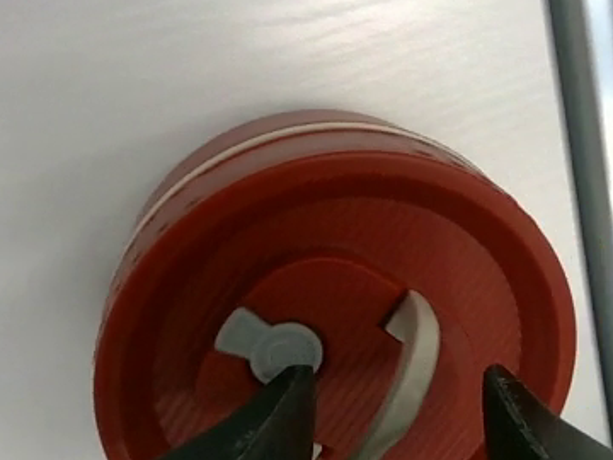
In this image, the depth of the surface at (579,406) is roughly 24 centimeters.
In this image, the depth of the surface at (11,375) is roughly 20 centimeters.
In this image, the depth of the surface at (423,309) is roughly 15 centimeters.
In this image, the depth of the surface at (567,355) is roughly 15 centimeters.
